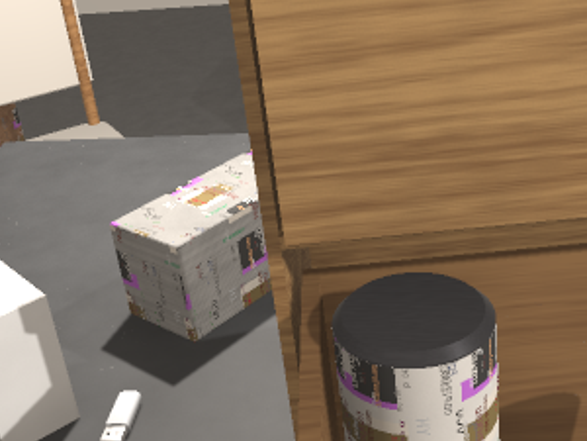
From the lens, the can located at (x=417, y=383) is about 34.6 cm away.
When the surface at (x=394, y=187) and the plug located at (x=120, y=418) are compared by distance to the camera, the closer is the surface at (x=394, y=187).
Of the surface at (x=359, y=51) and the surface at (x=130, y=171), the one farther from the camera is the surface at (x=130, y=171).
The can located at (x=417, y=383) lies at a distance from the plug located at (x=120, y=418) of about 23.9 cm.
The surface at (x=357, y=147) sits 35.0 cm from the camera.
The surface at (x=243, y=163) has a depth from the camera of 67.6 cm.
